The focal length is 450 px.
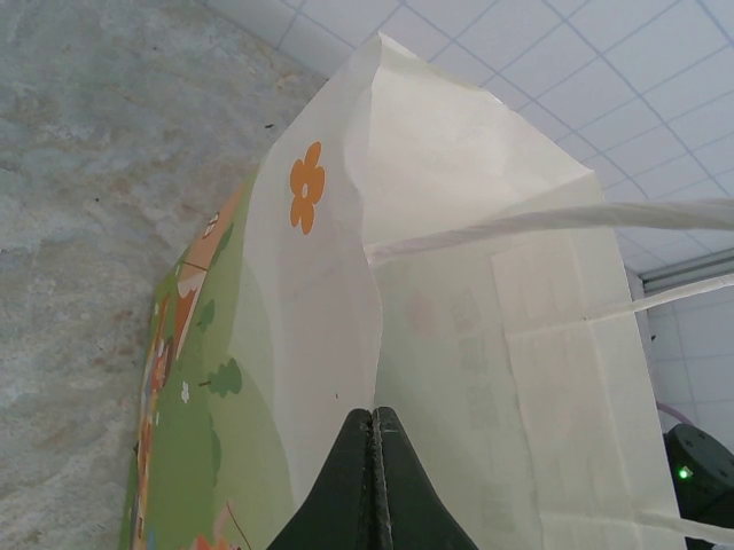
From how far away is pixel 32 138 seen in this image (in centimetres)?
30.6

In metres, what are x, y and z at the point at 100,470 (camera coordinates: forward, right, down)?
(0.276, -0.165, 0.120)

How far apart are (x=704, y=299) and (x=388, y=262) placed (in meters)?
0.801

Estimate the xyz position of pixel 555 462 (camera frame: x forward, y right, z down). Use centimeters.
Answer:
(18.7, 8.0, 7.8)

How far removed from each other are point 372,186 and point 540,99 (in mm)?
421

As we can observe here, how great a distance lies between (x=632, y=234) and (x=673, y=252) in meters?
0.108

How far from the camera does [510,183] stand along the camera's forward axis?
190 millimetres

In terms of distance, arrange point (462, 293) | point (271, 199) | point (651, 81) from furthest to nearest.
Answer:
point (651, 81) → point (462, 293) → point (271, 199)

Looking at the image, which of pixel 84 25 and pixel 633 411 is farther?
pixel 84 25

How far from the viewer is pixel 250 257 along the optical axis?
0.154 metres

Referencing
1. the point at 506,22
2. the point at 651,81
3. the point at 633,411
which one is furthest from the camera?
the point at 651,81

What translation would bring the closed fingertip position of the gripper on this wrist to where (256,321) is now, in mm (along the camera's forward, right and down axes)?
(50, -37, -19)

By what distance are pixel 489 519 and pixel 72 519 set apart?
0.784 feet

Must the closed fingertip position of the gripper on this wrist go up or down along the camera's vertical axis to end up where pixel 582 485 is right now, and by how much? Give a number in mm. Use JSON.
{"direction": "down", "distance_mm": 50}

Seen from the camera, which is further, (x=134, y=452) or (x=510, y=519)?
(x=134, y=452)

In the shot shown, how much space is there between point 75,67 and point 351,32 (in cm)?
25.8

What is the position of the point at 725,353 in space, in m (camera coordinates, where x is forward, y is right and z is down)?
(0.740, 0.599, 0.127)

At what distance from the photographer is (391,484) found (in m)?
0.063

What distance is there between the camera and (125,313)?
310mm

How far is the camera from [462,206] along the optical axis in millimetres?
207

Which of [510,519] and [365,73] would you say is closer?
[365,73]

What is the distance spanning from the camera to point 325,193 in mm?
118

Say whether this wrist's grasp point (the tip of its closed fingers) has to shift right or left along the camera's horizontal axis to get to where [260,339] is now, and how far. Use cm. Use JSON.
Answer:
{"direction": "left", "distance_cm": 3.4}

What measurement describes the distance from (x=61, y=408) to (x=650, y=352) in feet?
2.902

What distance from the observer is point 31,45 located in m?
0.324

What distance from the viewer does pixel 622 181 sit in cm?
63.1

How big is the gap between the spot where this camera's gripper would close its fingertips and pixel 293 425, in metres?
0.034
